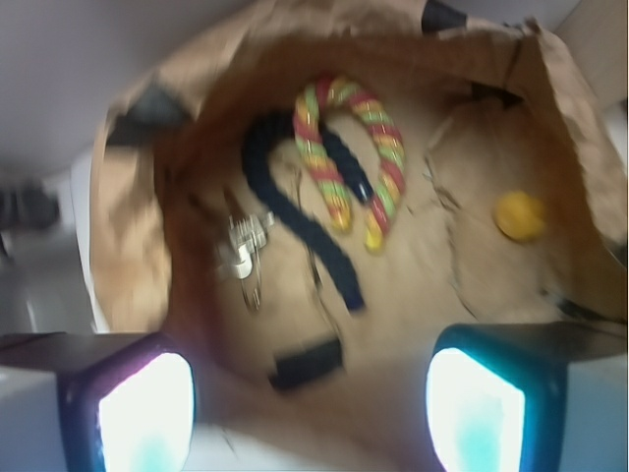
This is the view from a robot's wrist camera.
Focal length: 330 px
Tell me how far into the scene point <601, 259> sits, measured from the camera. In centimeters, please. around 15.8 centimeters
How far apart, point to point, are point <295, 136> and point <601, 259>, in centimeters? around 19.6 centimeters
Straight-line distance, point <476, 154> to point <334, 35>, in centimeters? around 13.2 centimeters
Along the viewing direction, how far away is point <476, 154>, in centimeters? around 22.5 centimeters
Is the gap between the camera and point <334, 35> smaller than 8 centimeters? no
